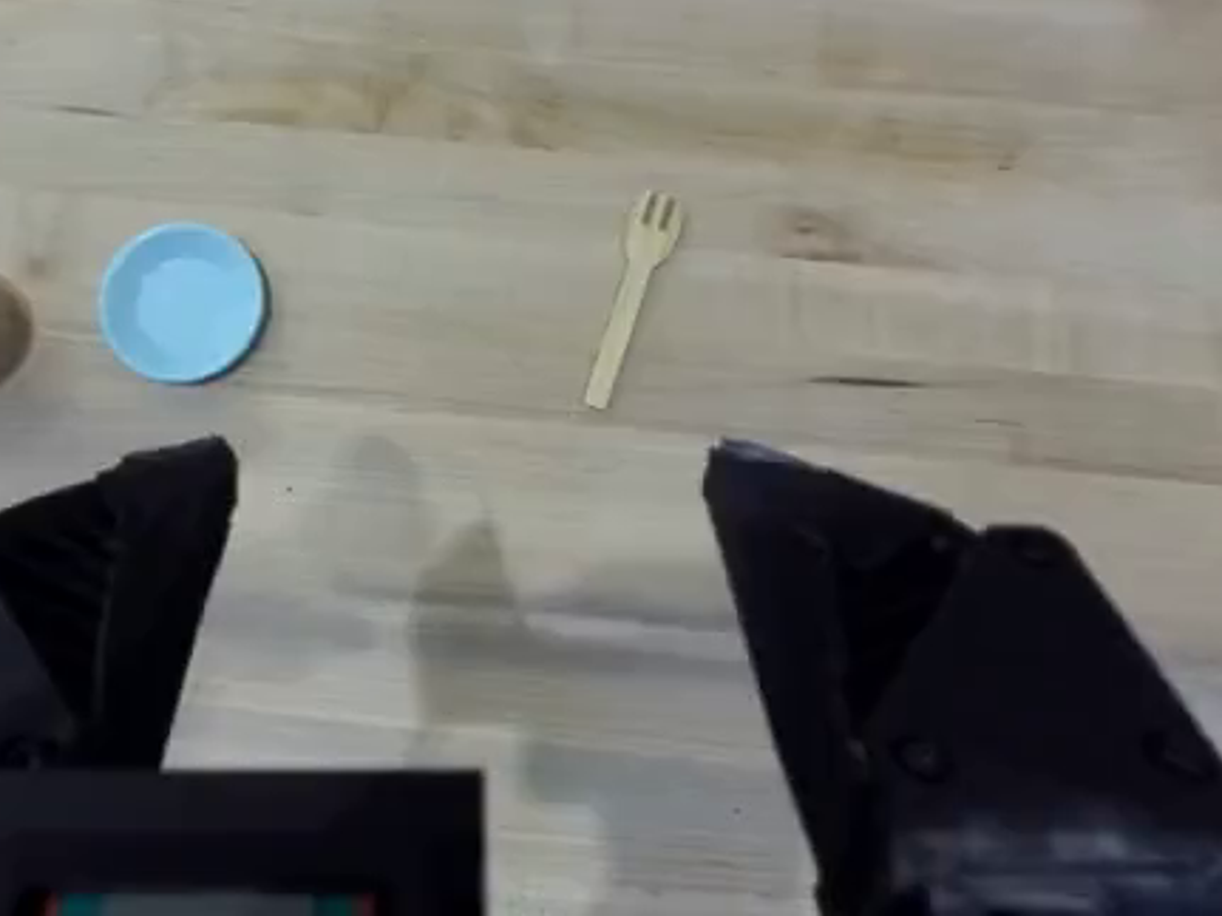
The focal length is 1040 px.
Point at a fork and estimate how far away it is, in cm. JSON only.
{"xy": [633, 296], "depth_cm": 49.4}
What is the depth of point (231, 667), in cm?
47.2
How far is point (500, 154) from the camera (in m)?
0.514
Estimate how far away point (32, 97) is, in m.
0.525
